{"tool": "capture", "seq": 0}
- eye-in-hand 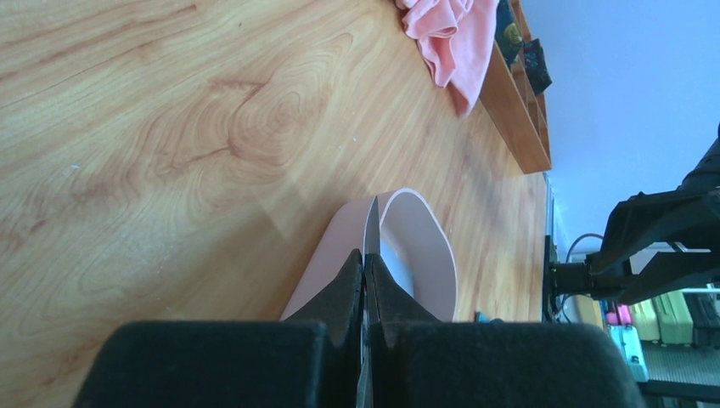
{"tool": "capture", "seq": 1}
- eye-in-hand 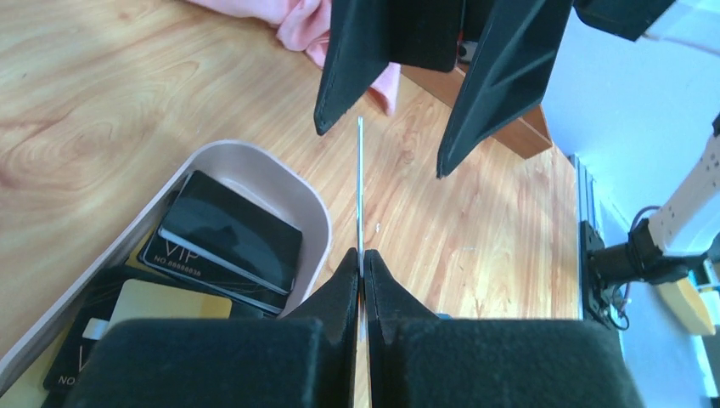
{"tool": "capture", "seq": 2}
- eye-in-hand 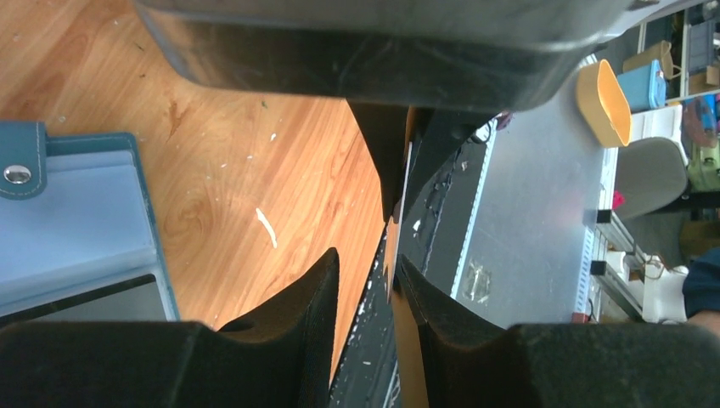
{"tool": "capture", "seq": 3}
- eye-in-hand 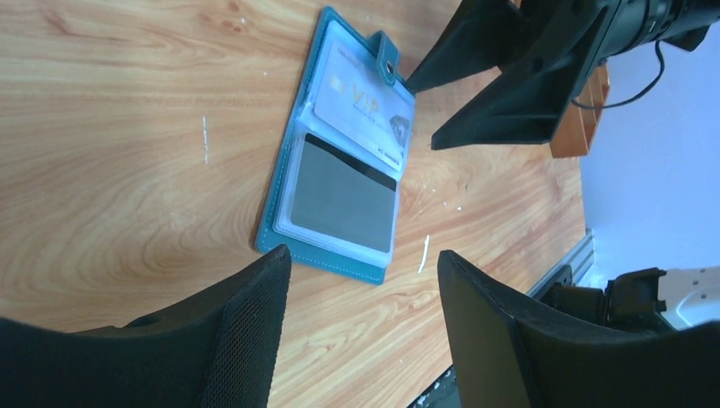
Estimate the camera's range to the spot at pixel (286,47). Approximately 8.3 inches.
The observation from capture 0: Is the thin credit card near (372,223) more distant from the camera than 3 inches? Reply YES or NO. YES.
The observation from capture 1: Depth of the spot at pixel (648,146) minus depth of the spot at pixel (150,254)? Roughly 22.9 inches farther from the camera.
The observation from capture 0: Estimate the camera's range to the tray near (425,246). Looks like 10.0 inches.
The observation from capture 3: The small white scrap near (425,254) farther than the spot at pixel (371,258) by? Roughly 2.7 inches.
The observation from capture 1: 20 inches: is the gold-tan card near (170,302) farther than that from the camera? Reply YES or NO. NO.
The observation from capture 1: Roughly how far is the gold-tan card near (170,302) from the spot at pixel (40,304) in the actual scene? 2.3 inches
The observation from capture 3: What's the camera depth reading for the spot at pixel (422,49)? 12.4 inches from the camera.
